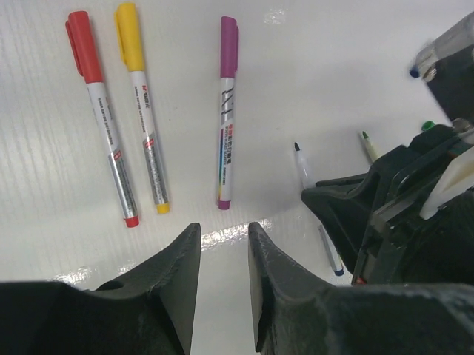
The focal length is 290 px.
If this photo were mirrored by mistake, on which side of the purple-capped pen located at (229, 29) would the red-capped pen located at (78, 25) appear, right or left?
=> right
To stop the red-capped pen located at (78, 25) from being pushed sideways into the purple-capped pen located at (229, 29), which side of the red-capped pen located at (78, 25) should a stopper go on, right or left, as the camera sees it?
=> right
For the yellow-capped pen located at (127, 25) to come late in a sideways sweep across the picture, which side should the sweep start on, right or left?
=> right
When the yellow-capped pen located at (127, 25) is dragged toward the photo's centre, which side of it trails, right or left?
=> left
